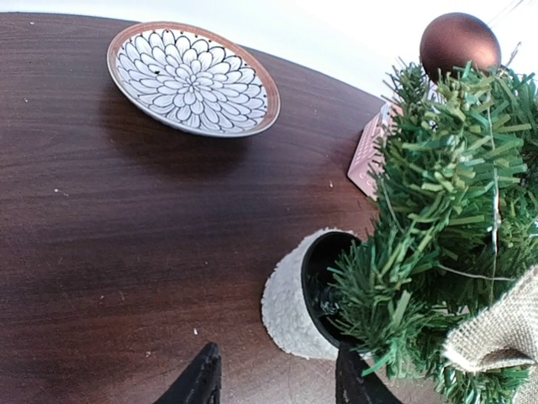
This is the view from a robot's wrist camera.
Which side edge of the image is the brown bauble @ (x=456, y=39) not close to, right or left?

Left.

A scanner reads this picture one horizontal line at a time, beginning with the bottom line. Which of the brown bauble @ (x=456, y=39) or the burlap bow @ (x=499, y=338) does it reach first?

The burlap bow.

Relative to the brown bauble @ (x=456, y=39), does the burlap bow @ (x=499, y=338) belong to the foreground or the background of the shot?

The foreground.

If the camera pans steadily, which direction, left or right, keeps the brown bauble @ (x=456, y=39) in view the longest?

Right.

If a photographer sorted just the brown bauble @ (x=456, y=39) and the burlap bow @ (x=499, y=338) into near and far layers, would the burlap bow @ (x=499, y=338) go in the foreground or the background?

The foreground.

